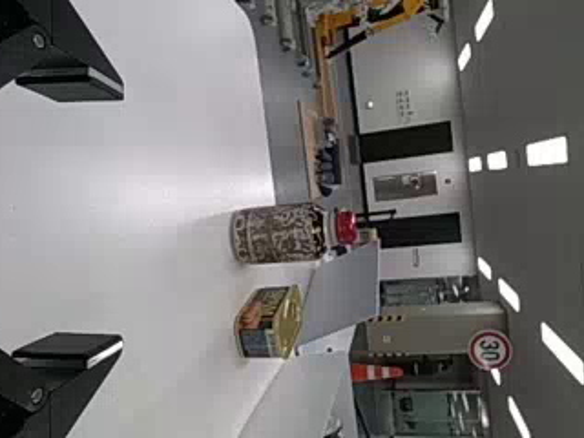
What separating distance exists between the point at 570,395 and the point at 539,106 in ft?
11.60

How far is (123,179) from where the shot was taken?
294 millimetres

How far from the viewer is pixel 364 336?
828.0 cm

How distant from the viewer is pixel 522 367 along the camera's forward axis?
658.5 cm

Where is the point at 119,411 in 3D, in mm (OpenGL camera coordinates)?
(-114, -128, -264)

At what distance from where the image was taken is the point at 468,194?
10156 mm

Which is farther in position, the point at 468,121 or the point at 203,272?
the point at 468,121

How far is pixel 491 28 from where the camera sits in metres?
6.60

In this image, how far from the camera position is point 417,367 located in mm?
9859

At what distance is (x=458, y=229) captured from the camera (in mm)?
10324

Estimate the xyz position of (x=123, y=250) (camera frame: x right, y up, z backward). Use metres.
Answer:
(-0.120, -0.023, -0.284)

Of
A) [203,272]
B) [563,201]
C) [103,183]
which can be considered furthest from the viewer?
[563,201]

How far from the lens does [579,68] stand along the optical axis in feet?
12.07

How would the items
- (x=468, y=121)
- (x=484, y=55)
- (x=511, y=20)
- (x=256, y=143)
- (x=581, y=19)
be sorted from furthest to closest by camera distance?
(x=468, y=121) > (x=484, y=55) > (x=511, y=20) > (x=581, y=19) > (x=256, y=143)

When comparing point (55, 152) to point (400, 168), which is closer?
point (55, 152)

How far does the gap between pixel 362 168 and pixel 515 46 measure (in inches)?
217.32

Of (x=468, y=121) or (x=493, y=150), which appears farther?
(x=468, y=121)

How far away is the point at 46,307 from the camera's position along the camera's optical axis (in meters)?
0.22

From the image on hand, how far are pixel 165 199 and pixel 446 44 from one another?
11208 millimetres

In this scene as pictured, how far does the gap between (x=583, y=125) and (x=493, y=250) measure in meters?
4.95

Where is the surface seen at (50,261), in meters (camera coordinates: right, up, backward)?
(-0.138, -0.025, -0.228)

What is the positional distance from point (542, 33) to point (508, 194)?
2.85 m

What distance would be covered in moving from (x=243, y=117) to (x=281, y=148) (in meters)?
3.40
